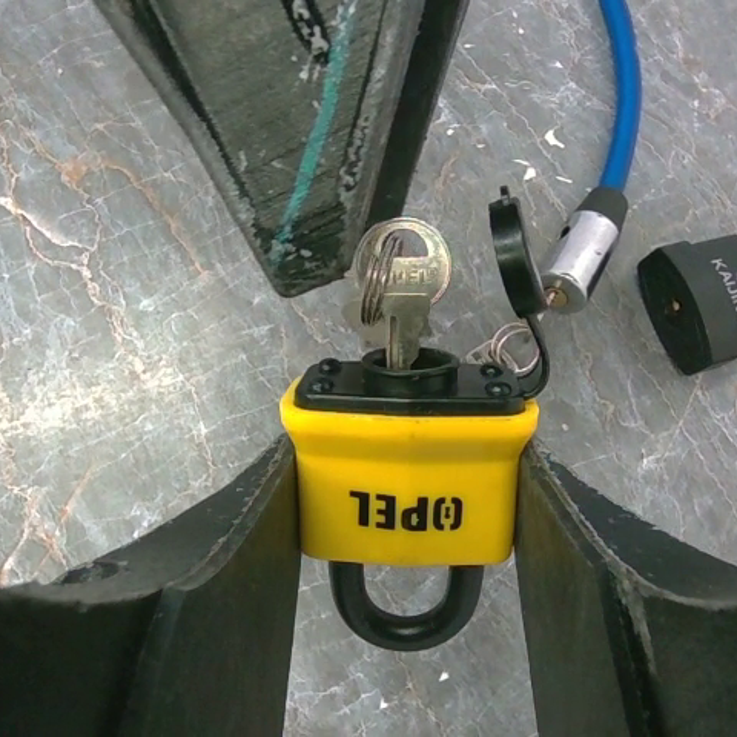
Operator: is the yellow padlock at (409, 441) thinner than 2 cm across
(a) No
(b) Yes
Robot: (a) No
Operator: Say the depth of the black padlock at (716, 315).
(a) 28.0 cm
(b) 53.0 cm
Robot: (a) 28.0 cm
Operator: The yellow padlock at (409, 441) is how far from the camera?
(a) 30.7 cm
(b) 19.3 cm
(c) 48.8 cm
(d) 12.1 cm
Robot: (d) 12.1 cm
